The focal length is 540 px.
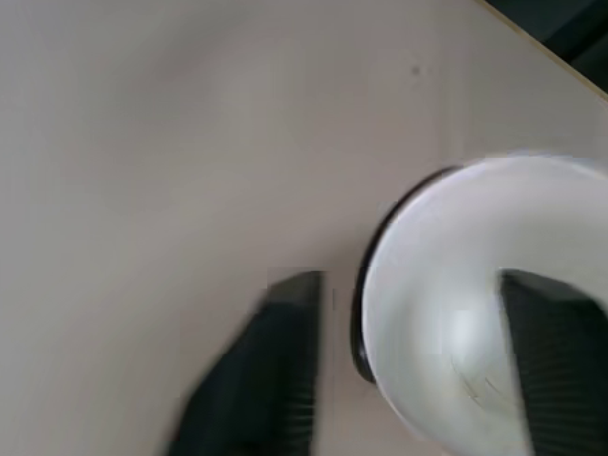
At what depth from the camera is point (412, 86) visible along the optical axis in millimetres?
300

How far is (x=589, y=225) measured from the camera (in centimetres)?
13.9

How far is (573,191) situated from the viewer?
14.0cm

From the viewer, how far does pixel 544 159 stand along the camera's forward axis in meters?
0.142

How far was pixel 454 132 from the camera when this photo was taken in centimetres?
28.2
